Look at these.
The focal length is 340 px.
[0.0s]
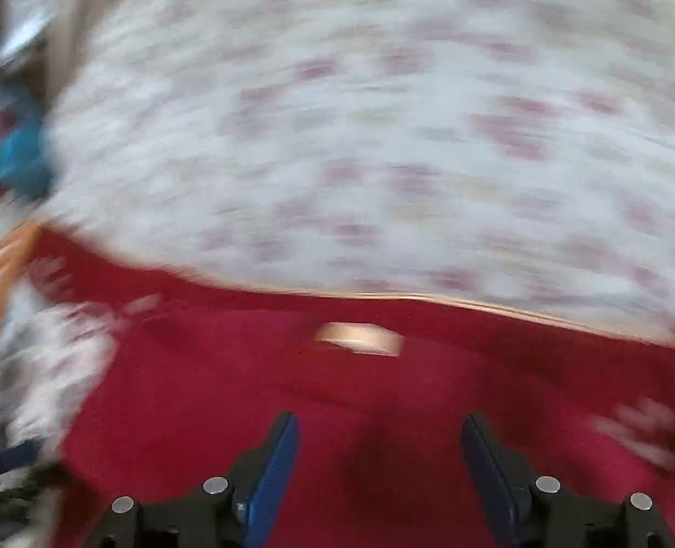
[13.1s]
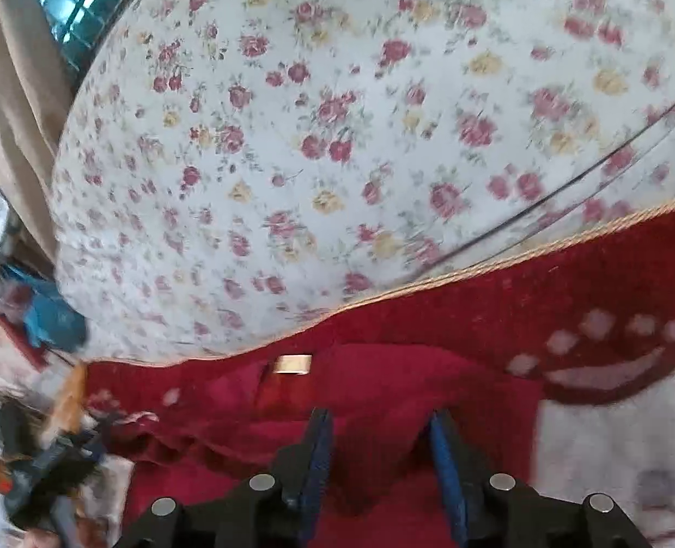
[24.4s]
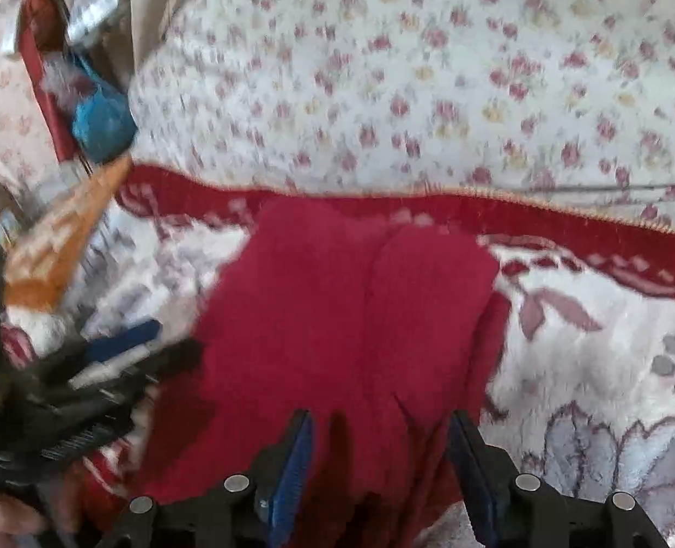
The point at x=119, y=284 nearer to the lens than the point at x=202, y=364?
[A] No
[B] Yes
A

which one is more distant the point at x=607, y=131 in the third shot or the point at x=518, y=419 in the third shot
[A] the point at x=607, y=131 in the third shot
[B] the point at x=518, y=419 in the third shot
A

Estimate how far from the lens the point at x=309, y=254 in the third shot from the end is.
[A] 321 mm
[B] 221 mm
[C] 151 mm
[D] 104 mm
A

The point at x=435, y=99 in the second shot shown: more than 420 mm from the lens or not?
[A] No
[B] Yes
A

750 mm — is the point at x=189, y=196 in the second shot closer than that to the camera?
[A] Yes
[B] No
A

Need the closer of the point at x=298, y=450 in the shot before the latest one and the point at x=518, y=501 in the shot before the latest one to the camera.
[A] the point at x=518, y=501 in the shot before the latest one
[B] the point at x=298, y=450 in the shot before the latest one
A

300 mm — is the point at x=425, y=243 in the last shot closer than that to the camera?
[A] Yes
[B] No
A

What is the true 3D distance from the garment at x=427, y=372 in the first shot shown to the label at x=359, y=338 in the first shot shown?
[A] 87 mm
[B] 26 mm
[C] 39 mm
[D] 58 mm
D

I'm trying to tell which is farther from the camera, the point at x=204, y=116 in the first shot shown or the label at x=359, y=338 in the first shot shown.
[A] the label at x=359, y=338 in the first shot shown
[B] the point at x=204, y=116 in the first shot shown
B

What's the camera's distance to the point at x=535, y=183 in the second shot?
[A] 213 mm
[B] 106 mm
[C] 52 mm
A

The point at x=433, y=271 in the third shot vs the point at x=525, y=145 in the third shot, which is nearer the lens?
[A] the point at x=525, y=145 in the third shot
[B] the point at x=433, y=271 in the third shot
B

